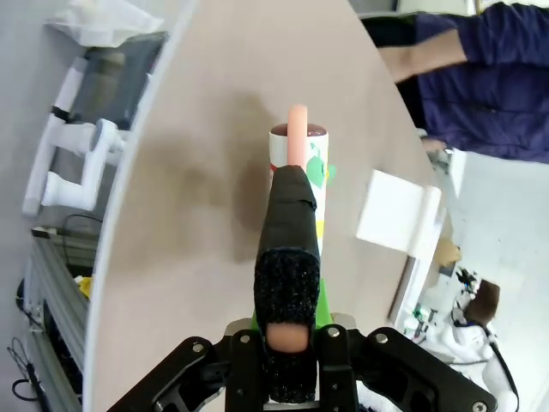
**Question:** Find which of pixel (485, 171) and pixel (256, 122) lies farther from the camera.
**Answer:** pixel (485, 171)

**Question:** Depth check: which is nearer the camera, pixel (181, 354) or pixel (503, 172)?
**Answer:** pixel (181, 354)

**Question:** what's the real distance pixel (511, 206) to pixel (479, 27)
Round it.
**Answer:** 13 feet

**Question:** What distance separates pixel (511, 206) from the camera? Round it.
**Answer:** 11 feet

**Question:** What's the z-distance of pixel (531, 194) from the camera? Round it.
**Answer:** 10 feet

